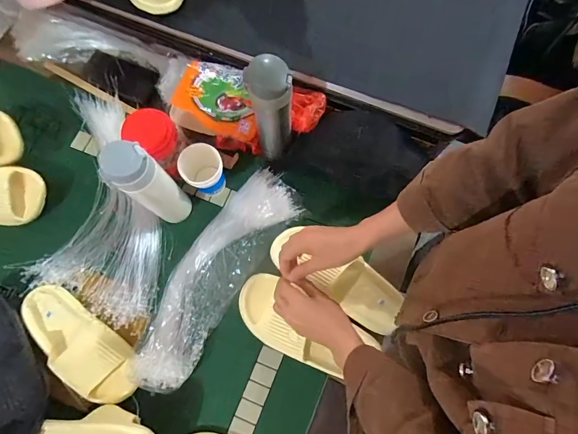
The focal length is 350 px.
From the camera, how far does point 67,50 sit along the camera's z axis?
0.771 meters

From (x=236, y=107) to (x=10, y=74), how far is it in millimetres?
508

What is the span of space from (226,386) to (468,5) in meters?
0.954

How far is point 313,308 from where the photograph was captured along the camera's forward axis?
1.538 feet

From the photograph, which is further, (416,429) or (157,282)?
(157,282)

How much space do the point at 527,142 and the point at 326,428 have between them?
0.549 metres

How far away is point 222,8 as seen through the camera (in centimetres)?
69.0

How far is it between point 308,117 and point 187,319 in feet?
1.358

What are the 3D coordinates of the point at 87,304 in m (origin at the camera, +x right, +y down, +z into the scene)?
(-0.363, 0.159, 0.622)

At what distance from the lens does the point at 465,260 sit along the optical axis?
1.164 ft

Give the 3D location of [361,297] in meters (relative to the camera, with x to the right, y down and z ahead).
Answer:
(0.131, 0.146, 0.617)

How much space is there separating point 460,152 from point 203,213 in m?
0.489

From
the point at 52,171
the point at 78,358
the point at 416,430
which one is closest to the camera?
the point at 416,430

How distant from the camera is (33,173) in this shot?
2.113ft

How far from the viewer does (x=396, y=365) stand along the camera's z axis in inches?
15.24

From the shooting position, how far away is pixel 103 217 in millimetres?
665

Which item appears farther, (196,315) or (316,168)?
(316,168)

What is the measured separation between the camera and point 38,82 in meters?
0.768

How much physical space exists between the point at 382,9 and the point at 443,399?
2.579ft

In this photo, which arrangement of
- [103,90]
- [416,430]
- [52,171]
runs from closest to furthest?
[416,430] < [52,171] < [103,90]

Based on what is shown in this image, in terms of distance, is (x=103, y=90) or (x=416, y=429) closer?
(x=416, y=429)

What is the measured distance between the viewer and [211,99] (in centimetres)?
61.5

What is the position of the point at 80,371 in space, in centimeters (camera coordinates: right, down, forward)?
(-34.2, 25.5, 56.0)
